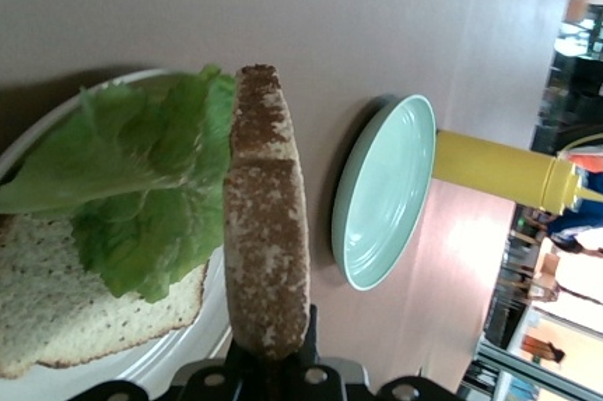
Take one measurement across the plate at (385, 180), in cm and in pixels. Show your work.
Physical size ~ 19.7 cm
Opposite edges: (349, 281), (416, 96)
Apparent size = sqrt((416 - 349)**2 + (281 - 96)**2) = 197 px
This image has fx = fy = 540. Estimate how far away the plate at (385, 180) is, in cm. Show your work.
Distance = focal length * physical size / apparent size = 540 * 19.7 / 197 = 54.0 cm
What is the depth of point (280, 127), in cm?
13.3
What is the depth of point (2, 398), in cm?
23.3
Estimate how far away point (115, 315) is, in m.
0.270
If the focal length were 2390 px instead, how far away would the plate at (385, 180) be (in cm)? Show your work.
Distance = focal length * physical size / apparent size = 2390 * 19.7 / 197 = 239.0 cm
